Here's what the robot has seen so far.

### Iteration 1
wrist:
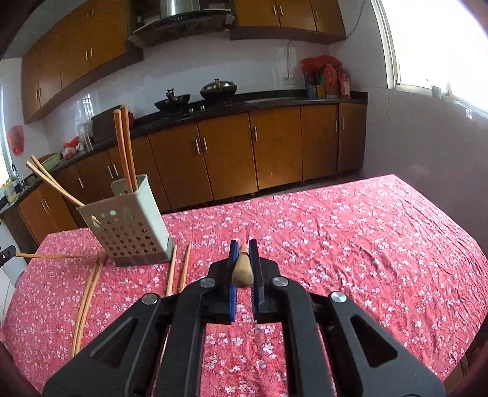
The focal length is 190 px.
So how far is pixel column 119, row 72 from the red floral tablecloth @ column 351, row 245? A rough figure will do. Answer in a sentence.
The segment joining pixel column 119, row 72 and the red floral tablecloth @ column 351, row 245 has a length of 7 feet.

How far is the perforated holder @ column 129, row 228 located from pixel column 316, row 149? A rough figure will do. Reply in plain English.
Straight-line distance, the perforated holder @ column 129, row 228 to pixel column 316, row 149: 5 feet.

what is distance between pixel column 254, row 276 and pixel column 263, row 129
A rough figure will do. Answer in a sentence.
Pixel column 254, row 276 and pixel column 263, row 129 sit about 5 feet from each other.


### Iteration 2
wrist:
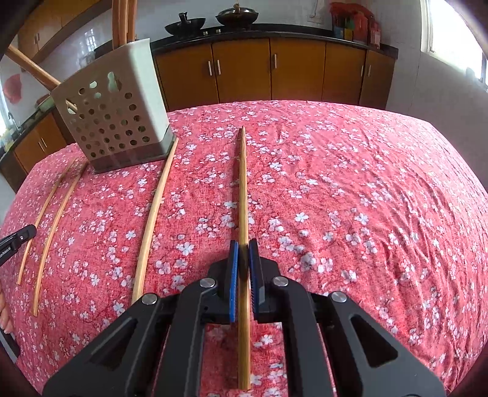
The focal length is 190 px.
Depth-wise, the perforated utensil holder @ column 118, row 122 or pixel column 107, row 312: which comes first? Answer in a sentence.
Of the two, the perforated utensil holder @ column 118, row 122 and pixel column 107, row 312, the one nearest the camera is pixel column 107, row 312.

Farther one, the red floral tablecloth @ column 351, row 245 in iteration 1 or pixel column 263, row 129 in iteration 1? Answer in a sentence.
Of the red floral tablecloth @ column 351, row 245 in iteration 1 and pixel column 263, row 129 in iteration 1, the one farther from the camera is pixel column 263, row 129 in iteration 1.

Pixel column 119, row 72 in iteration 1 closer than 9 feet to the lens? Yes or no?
yes

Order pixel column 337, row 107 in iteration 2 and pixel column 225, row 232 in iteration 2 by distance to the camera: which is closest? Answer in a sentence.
Looking at pixel column 337, row 107 in iteration 2 and pixel column 225, row 232 in iteration 2, what sits nearer the lens is pixel column 225, row 232 in iteration 2.

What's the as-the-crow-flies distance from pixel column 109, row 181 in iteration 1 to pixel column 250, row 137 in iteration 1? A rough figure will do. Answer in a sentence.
The actual distance between pixel column 109, row 181 in iteration 1 and pixel column 250, row 137 in iteration 1 is close to 4 feet.

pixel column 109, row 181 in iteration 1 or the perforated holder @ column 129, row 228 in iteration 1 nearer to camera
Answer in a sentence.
Of pixel column 109, row 181 in iteration 1 and the perforated holder @ column 129, row 228 in iteration 1, the lower depth value goes to the perforated holder @ column 129, row 228 in iteration 1.

